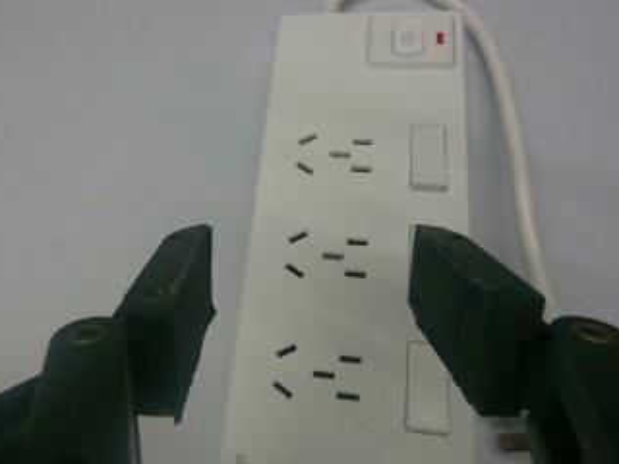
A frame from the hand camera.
Operator: What depth would a depth sensor at the camera report for the small red lamp @ (440,37)? Round it. Reply in plain English.
Robot: About 19 cm from the camera.
Operator: Measure how far the switch @ (409,39) and point (370,412) are from each other. Round it. Reply in plain English.
Robot: ~16 cm
Operator: Can you tell how far the switch @ (409,39) is from the camera? Round it. Reply in plain English.
Robot: About 19 cm from the camera.
Operator: Compute the depth of point (370,412) in camera coordinates. Round it. Reply in plain English.
Robot: 15 cm, roughly.
Operator: Say how much deeper point (70,300) sits than point (293,306). Round it. Reply in plain English.
Robot: It's 3 cm farther away.
Operator: What's the distance to point (86,111) from the camera position? Round it. Reply in plain English.
Robot: That's 23 cm.
Operator: Which one is less deep in the scene, point (385,362) or point (18,412)? Reply in plain English.
Robot: Point (18,412) is nearer the lens.
Operator: How far does point (616,354) lie from the point of view of this shot? Round it. Reply in plain English.
Robot: 7 cm from the camera.
